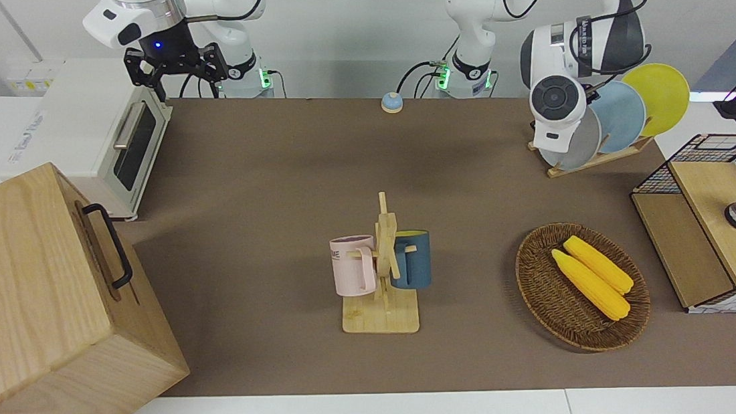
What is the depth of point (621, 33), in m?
0.634
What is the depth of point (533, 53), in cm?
70.2
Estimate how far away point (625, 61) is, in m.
0.649
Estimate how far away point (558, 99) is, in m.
0.659
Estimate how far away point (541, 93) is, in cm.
66.8
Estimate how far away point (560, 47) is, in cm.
67.9
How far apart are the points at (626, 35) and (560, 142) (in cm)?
22.5
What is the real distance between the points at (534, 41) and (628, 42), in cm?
13.6
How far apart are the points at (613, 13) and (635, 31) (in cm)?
4.6
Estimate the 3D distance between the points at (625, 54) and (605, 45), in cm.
3.2
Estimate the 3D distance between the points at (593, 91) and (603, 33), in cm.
22.6
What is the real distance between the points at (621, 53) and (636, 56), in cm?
2.9
